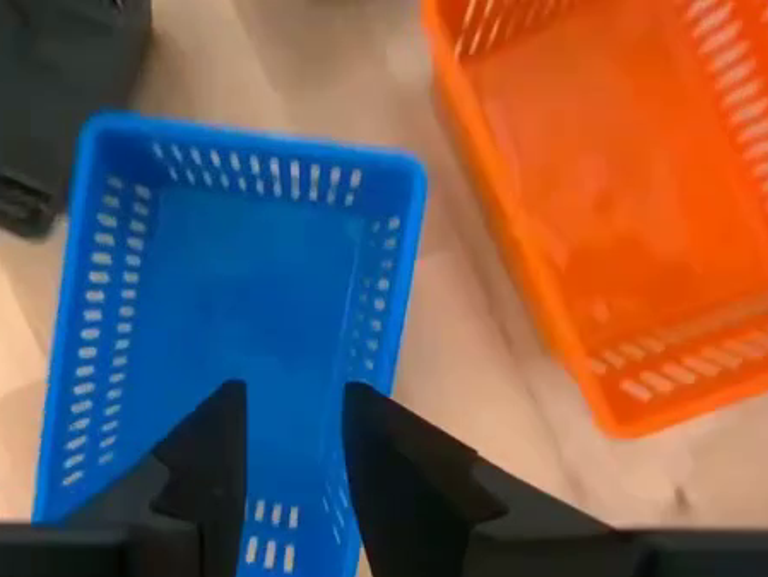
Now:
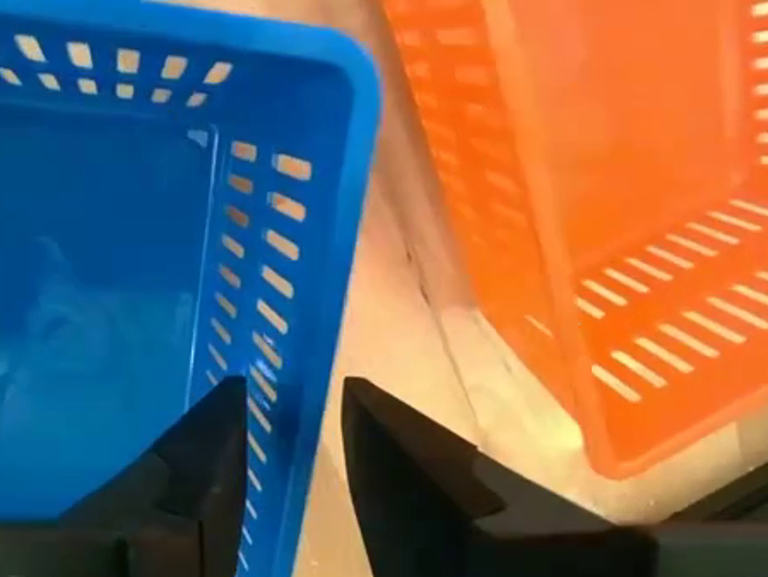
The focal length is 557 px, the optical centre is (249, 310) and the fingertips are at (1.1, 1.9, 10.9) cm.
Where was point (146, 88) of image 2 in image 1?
[323, 191]
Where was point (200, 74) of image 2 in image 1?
[348, 179]
